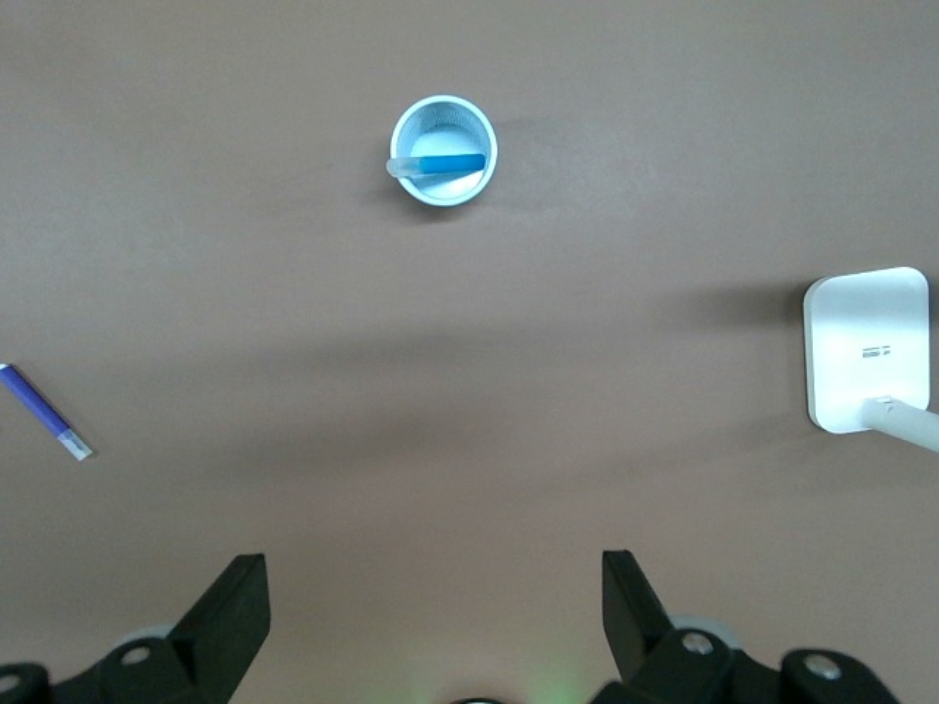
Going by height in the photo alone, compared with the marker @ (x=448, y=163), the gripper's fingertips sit lower.
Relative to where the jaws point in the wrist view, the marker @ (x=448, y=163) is 0.191 m up.
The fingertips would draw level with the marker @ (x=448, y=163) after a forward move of 0.376 m.
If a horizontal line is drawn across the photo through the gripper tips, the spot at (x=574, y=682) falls below it.
